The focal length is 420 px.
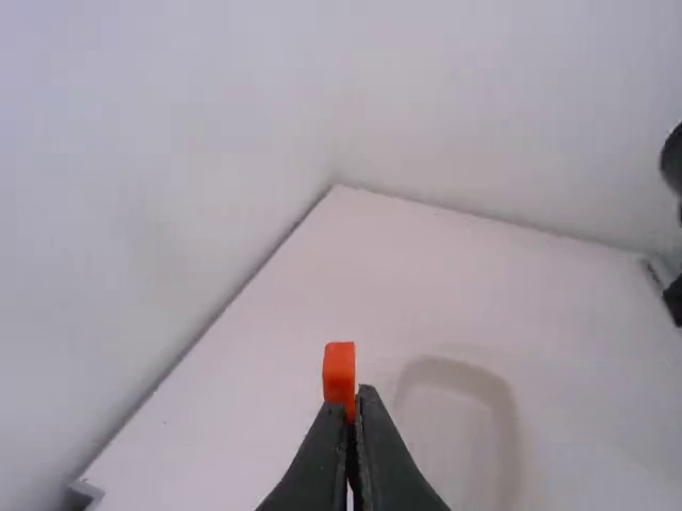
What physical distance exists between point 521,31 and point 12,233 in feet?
2.668

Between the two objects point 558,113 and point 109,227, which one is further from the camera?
point 558,113

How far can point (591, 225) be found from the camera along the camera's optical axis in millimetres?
876

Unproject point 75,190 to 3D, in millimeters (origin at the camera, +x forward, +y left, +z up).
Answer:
(332, 222, 56)

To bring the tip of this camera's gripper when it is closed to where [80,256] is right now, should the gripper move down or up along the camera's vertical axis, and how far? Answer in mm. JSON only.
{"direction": "up", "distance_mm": 38}

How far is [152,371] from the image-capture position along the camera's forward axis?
0.477 meters

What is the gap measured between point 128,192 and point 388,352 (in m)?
0.360

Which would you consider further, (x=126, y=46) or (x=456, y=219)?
(x=456, y=219)

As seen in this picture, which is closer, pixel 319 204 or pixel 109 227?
pixel 109 227

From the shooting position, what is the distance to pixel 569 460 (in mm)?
447

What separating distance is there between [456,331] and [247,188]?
0.368 metres

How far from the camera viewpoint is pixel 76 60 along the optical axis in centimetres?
31.3

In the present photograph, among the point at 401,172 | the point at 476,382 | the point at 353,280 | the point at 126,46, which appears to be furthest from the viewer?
the point at 401,172

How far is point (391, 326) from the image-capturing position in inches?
23.56

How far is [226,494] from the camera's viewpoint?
1.237ft

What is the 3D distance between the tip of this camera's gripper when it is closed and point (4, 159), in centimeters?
31.3

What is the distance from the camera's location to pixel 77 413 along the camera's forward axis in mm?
382

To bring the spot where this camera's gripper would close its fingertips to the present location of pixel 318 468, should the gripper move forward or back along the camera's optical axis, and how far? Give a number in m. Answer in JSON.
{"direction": "back", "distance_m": 0.034}

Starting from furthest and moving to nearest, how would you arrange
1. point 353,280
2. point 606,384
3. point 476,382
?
point 353,280 → point 606,384 → point 476,382

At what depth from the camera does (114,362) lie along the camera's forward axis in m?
0.415

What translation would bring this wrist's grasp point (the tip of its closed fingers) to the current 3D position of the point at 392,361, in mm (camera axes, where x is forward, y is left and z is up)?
(445, -55, -98)

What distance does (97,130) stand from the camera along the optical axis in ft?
1.123

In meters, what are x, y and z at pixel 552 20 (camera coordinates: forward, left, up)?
(0.722, -0.355, 0.420)

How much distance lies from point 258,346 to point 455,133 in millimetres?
606

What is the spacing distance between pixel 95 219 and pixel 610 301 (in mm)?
768

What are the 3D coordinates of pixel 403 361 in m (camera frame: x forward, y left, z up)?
(0.494, -0.063, -0.121)

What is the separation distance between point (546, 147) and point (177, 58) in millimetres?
702
